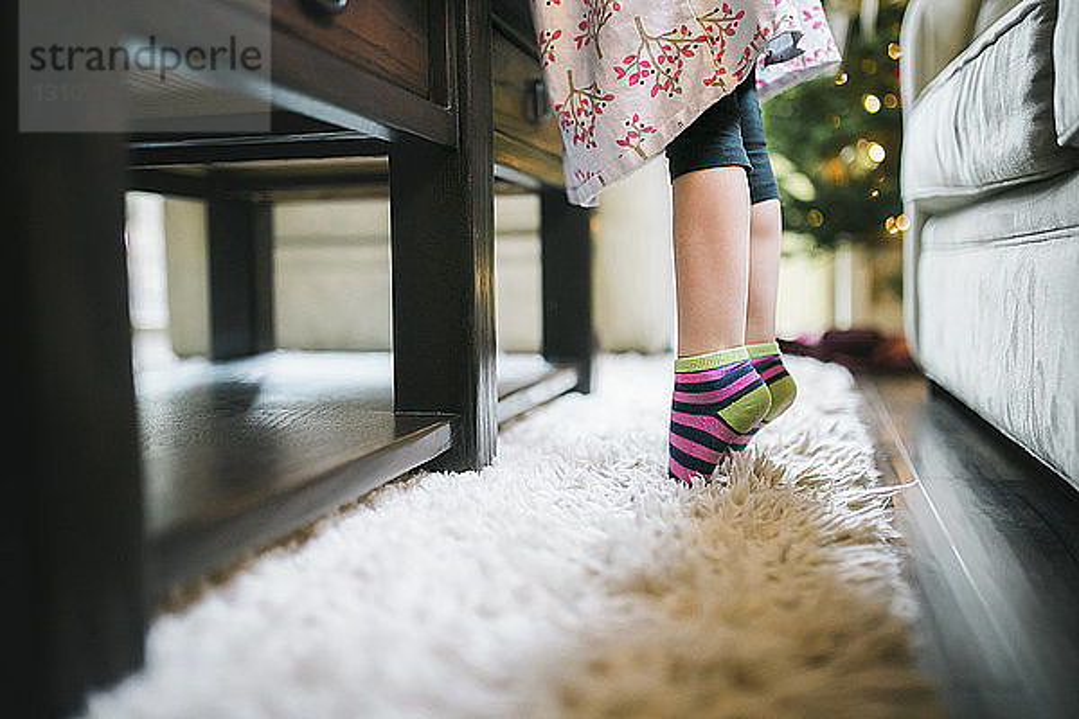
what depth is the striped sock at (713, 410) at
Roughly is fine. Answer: About 1.3m.
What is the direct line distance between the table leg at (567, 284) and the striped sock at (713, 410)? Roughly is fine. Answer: About 0.7m.
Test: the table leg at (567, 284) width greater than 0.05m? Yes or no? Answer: Yes.
